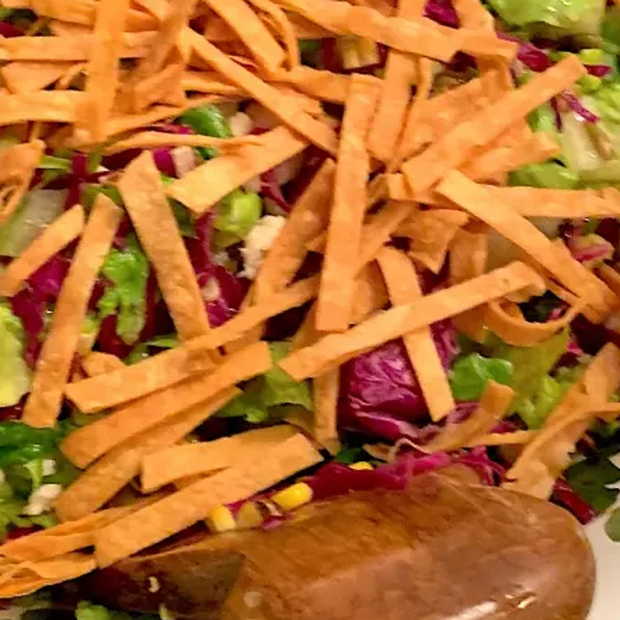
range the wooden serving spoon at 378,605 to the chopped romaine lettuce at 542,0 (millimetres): 200
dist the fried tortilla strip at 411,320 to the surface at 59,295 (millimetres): 95
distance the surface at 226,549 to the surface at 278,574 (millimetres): 27
